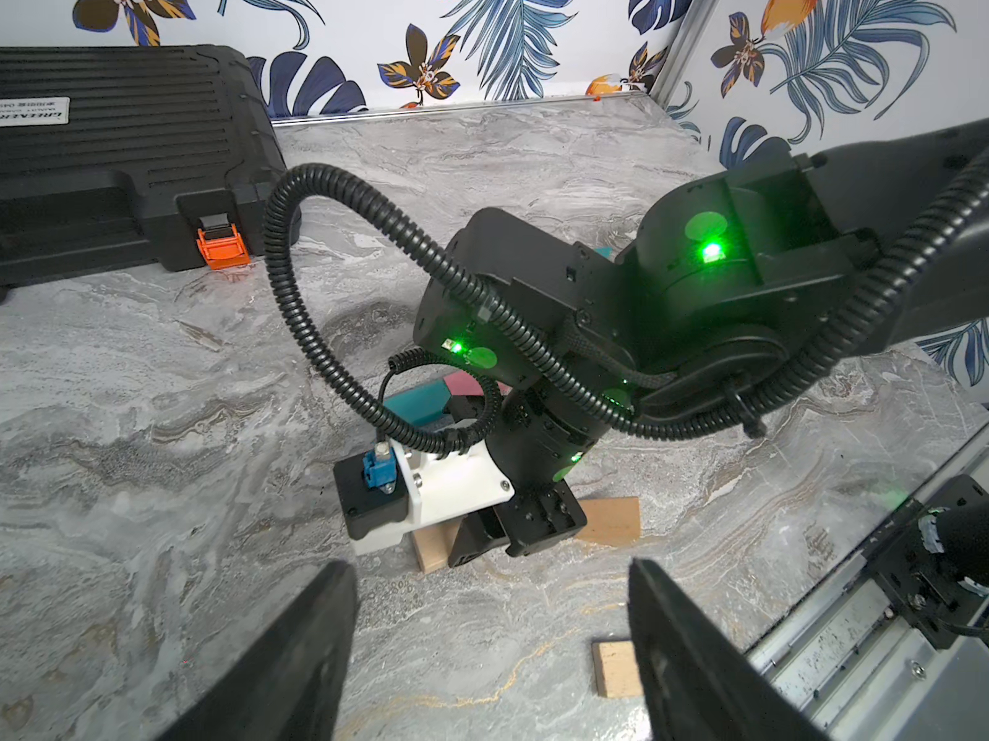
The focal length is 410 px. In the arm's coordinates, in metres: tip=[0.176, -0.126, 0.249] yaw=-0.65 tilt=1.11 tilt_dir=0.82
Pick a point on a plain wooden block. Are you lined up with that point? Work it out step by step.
Plain wooden block: at (616, 667)
Where the gripper would land if lowered vertically: (424, 642)
Gap right in the image: about 0.137 m
Gap up in the image: about -0.014 m
Image right, in the arm's axes = (cos(yaw), sin(yaw)) = (cos(-0.65), sin(-0.65)) = (0.796, -0.605)
Image up, in the arm's axes = (-sin(yaw), cos(yaw)) = (0.605, 0.796)
Move = gap right * image right + gap up * image up = 0.137 * (0.796, -0.605) + (-0.014) * (0.605, 0.796) = (0.101, -0.094) m
New position = tip + move = (0.176, -0.126) + (0.101, -0.094) = (0.277, -0.220) m
Length of the move = sqrt(0.101^2 + (-0.094)^2) = 0.138 m
Lined up (within 0.02 m)? 0.138 >= 0.02, so no
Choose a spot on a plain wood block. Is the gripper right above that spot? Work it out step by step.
Plain wood block: at (430, 554)
Where the gripper would land if lowered vertically: (424, 642)
Gap right in the image: about -0.002 m
Gap up in the image: about 0.046 m
Image right, in the arm's axes = (cos(yaw), sin(yaw)) = (cos(-0.65), sin(-0.65)) = (0.796, -0.605)
Image up, in the arm's axes = (-sin(yaw), cos(yaw)) = (0.605, 0.796)
Move = gap right * image right + gap up * image up = -0.002 * (0.796, -0.605) + 0.046 * (0.605, 0.796) = (0.026, 0.038) m
New position = tip + move = (0.176, -0.126) + (0.026, 0.038) = (0.202, -0.088) m
Length of the move = sqrt(0.026^2 + 0.038^2) = 0.046 m
Lined up (within 0.02 m)? 0.046 >= 0.02, so no
